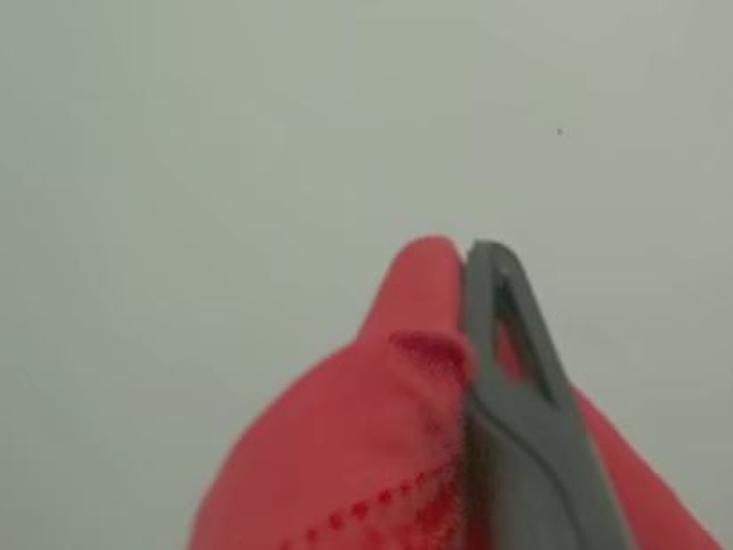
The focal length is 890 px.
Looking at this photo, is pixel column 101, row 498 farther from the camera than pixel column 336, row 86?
Yes
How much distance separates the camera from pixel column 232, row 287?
28.1 in
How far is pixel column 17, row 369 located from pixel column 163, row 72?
10.9 in
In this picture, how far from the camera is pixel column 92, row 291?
28.8 in
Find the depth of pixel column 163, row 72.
26.8 in
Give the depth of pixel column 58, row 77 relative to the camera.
27.4 in
